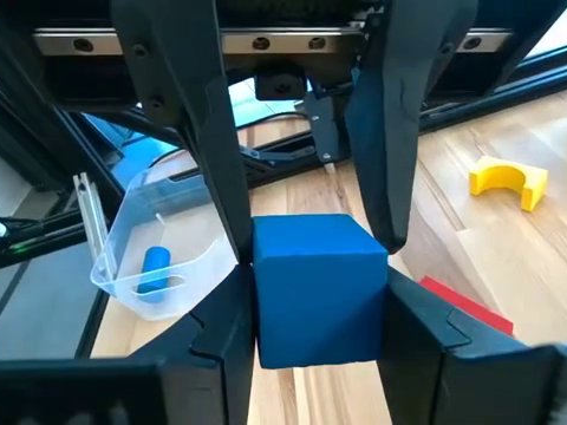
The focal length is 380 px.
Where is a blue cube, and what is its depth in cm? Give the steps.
Pixel: (320, 260)
Opposite edges: (256, 291), (384, 291)
Apparent size = 384 − 256 = 128 px
True size ≈ 2.9 cm
Depth = focal length × true size ÷ apparent size = 380 × 2.9 ÷ 128 = 8.6 cm
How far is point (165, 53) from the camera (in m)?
0.095
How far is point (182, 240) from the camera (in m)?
0.505
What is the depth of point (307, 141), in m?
0.553
